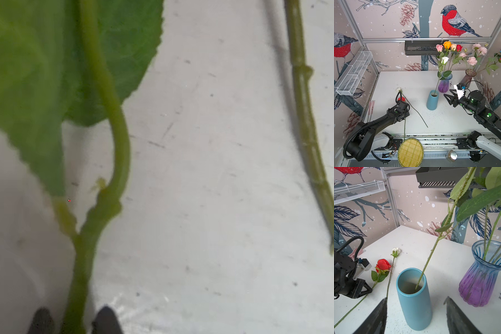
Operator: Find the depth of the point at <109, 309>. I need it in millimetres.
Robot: 97mm
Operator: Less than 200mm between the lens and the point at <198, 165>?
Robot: yes
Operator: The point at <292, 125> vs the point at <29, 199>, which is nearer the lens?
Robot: the point at <29, 199>
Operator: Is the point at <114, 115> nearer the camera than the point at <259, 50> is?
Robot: yes
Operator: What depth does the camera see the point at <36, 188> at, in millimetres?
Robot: 93mm
